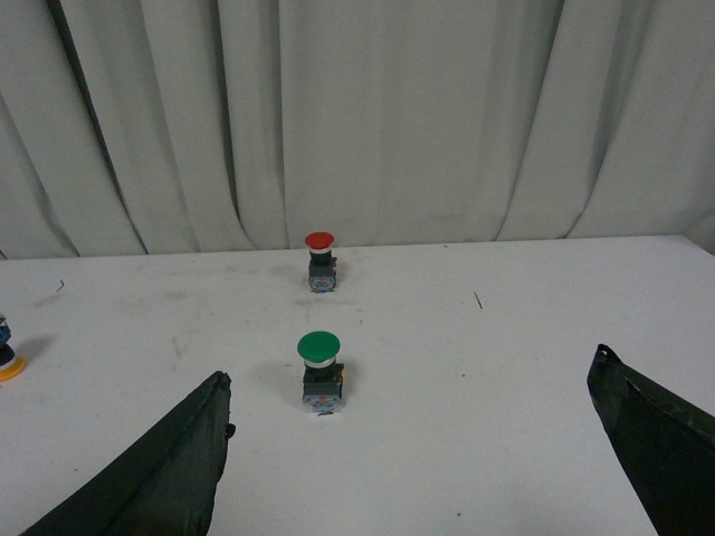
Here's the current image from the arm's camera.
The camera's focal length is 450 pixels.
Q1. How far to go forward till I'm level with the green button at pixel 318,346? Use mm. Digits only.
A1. 232

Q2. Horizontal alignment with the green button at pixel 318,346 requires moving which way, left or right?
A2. left

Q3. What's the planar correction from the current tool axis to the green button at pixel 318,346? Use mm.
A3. 44 left / 183 down

